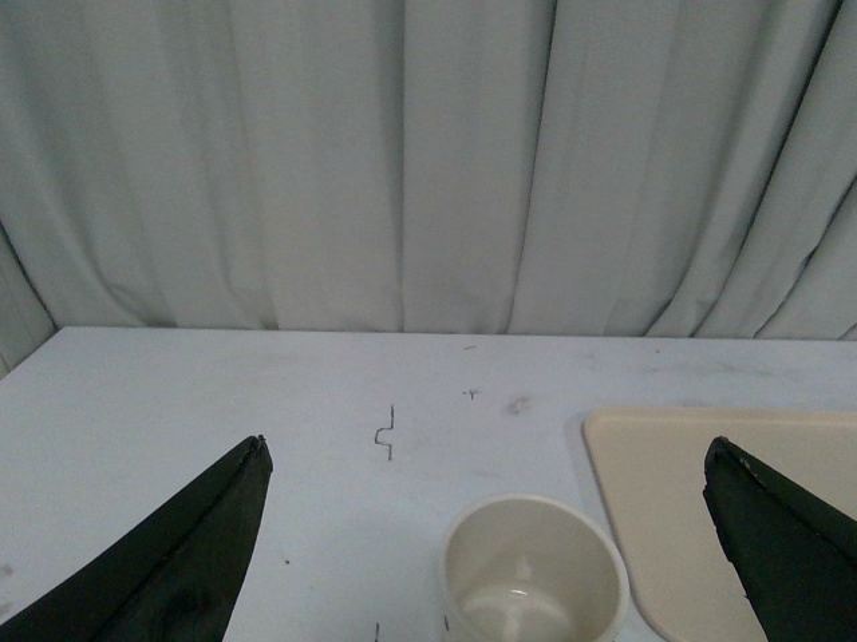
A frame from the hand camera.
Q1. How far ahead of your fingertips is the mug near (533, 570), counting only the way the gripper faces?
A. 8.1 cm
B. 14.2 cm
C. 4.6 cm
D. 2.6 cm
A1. B. 14.2 cm

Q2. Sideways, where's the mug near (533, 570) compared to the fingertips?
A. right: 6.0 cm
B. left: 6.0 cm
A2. A. right: 6.0 cm

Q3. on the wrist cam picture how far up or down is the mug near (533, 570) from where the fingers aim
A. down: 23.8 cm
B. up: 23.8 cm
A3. A. down: 23.8 cm

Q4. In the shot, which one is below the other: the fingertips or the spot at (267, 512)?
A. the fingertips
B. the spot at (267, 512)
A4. B. the spot at (267, 512)

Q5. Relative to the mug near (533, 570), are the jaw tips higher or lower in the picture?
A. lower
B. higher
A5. B. higher

